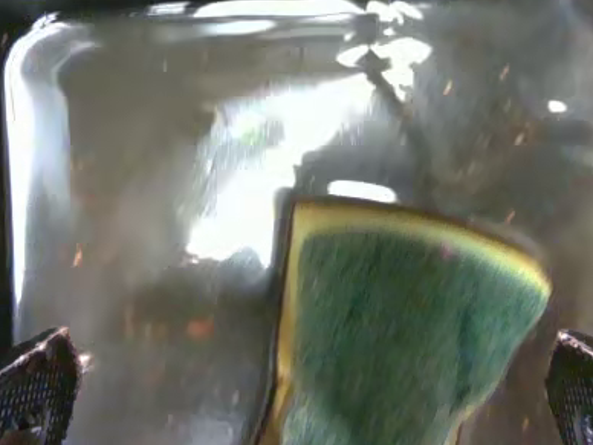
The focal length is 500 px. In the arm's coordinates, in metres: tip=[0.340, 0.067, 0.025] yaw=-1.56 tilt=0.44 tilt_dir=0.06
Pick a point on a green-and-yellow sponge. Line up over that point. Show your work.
Green-and-yellow sponge: pixel (414, 321)
Spot straight below the gripper: (311, 328)
Gap right in the picture ~ 0.022 m
Gap up in the picture ~ 0.002 m
Picture right, in the arm's axes = (cos(yaw), sin(yaw)) = (cos(-1.56), sin(-1.56)) = (0.011, -1.000)
Picture up, in the arm's axes = (-sin(yaw), cos(yaw)) = (1.000, 0.011)
Move = gap right * picture right + gap up * picture up = 0.022 * (0.011, -1.000) + 0.002 * (1.000, 0.011) = (0.002, -0.022) m
Goal = tip + move = (0.340, 0.067) + (0.002, -0.022) = (0.342, 0.045) m
Distance to move = sqrt(0.002**2 + (-0.022)**2) = 0.022 m
Lined up to begin with (within 0.02 m)? 0.022 >= 0.02, so no
